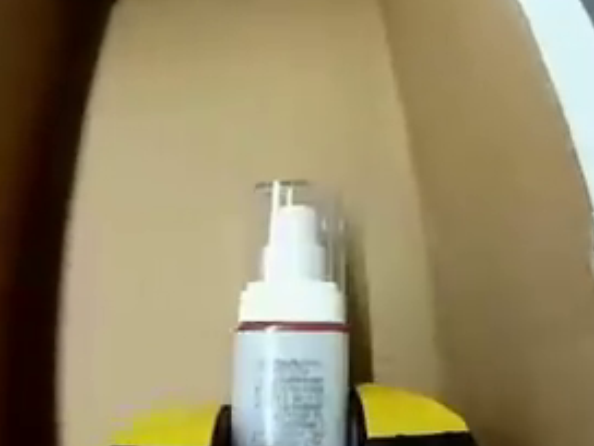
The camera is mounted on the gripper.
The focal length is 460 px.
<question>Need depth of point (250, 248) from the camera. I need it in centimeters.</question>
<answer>Approx. 14.8 cm</answer>
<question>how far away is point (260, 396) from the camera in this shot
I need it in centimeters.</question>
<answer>Approx. 10.6 cm</answer>
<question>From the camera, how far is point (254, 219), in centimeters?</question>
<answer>Approx. 15.1 cm</answer>
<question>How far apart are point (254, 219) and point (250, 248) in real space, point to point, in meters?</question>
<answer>Approx. 0.010 m</answer>
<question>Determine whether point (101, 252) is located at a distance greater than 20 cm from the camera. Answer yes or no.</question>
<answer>No</answer>
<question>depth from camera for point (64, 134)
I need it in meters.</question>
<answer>Approx. 0.165 m</answer>
